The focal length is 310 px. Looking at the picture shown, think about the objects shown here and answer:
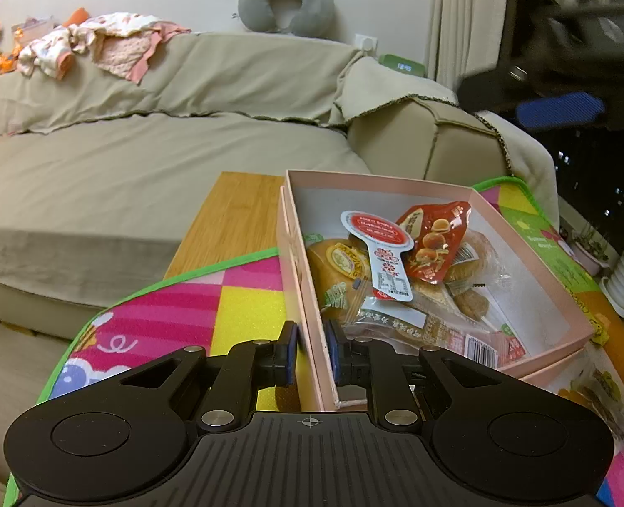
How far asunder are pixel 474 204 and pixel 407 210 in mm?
72

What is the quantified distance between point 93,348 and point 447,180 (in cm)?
44.4

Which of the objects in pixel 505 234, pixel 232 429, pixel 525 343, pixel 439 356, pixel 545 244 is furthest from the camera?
pixel 545 244

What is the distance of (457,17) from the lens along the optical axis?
559 mm

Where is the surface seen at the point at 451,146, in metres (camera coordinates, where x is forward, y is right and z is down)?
(0.359, 0.188, -0.144)

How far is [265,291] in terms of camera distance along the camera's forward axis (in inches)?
8.69

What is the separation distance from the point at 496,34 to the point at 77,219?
0.971 metres

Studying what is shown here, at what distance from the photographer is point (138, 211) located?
397mm

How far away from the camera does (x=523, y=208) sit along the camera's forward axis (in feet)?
1.362

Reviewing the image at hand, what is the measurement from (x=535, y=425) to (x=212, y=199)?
0.329 m

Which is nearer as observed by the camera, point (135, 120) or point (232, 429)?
point (232, 429)

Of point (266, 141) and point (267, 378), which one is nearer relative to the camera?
point (267, 378)

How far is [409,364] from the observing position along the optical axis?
8.6 centimetres

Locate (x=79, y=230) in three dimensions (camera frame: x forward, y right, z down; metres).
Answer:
(0.352, -0.348, -0.029)

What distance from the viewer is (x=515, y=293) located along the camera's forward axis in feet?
0.631

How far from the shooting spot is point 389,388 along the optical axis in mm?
69

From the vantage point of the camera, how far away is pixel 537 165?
37.1 cm

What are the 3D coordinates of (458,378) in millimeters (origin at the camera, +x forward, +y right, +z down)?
(75, 42, 37)

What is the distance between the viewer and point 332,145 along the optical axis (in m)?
0.699

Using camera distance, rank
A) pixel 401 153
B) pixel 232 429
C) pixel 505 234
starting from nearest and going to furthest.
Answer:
pixel 232 429 → pixel 505 234 → pixel 401 153

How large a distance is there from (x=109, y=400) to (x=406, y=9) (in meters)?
1.273

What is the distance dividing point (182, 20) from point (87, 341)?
3.650ft

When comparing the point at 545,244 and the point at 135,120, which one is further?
the point at 135,120
